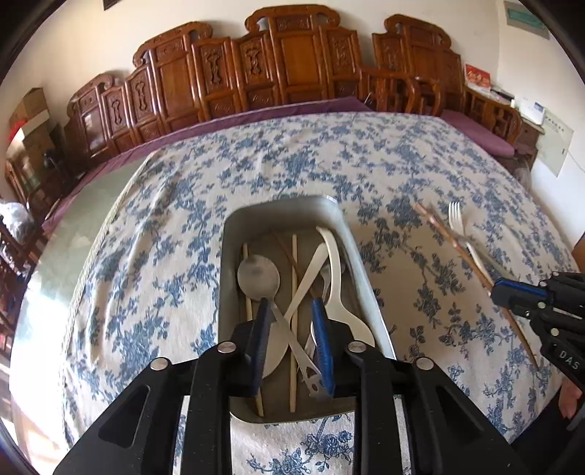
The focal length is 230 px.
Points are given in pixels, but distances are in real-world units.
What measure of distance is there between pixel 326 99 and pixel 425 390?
1348 mm

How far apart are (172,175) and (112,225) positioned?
0.173m

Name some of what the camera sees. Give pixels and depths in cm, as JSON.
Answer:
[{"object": "metal spoon", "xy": [258, 274], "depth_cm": 23.2}, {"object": "grey tray", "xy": [227, 256], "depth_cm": 21.9}]

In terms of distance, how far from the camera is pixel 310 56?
35.20 inches

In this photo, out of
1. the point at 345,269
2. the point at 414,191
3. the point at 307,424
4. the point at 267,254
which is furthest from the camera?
the point at 414,191

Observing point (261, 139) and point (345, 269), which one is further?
point (261, 139)

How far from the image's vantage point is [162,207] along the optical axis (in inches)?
14.00

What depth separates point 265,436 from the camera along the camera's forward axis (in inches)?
5.59

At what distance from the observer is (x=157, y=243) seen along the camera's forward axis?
30.3 cm

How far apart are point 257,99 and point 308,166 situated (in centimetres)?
96.6

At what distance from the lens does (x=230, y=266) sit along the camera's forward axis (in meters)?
0.222

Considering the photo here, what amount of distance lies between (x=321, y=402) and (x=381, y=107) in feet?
3.733

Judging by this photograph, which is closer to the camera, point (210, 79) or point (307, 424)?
point (307, 424)

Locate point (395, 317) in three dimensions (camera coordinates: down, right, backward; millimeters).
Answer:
(68, 103, -201)

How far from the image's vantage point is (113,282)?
0.257m

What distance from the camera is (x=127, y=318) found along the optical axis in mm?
224

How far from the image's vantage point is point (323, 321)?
0.328 feet

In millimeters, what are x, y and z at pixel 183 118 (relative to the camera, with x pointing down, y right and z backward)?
(-760, -632, -1042)
